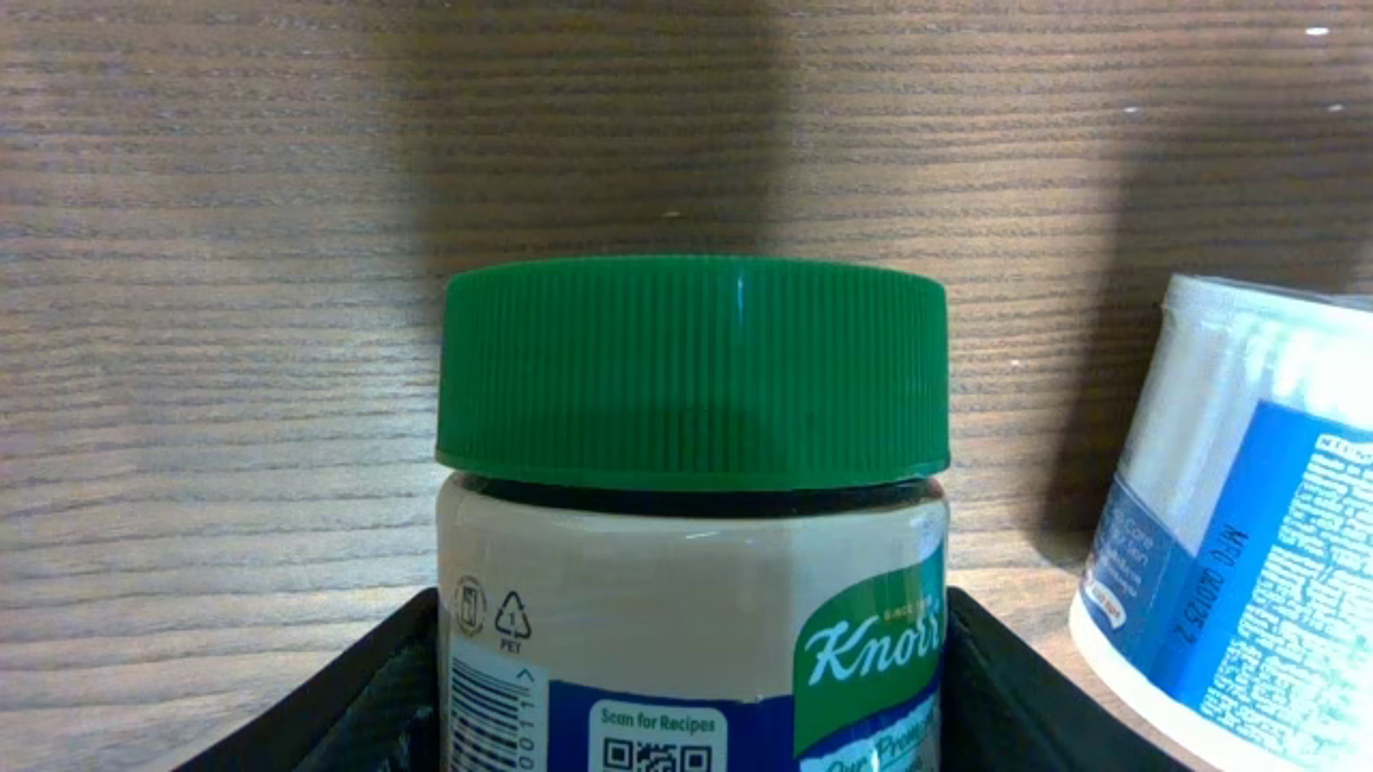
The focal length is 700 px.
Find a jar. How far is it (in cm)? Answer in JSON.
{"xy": [694, 399], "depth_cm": 6.5}
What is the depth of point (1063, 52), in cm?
14.2
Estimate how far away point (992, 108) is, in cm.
14.3
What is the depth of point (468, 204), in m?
0.134
